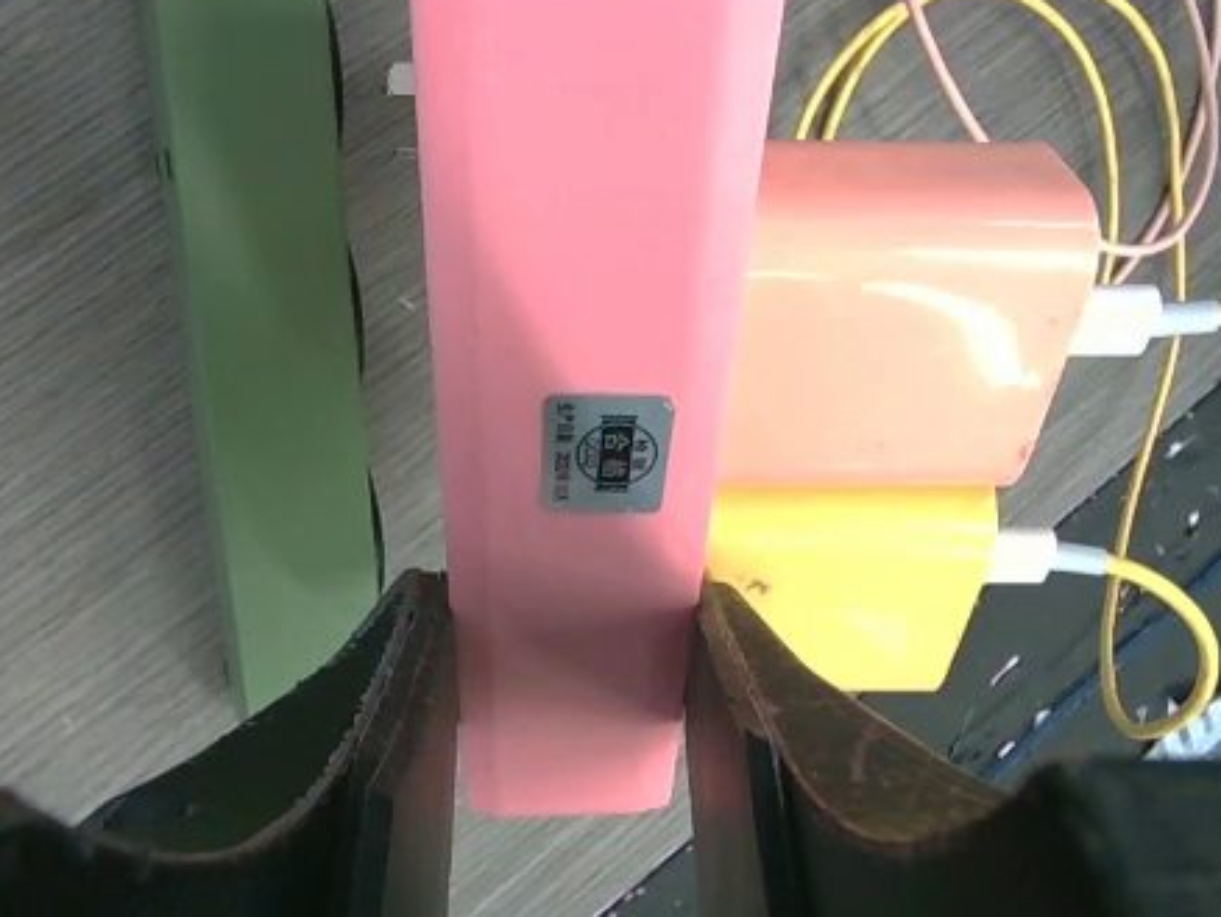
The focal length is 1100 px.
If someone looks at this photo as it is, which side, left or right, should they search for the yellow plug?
right
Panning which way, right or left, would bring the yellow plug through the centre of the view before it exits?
right
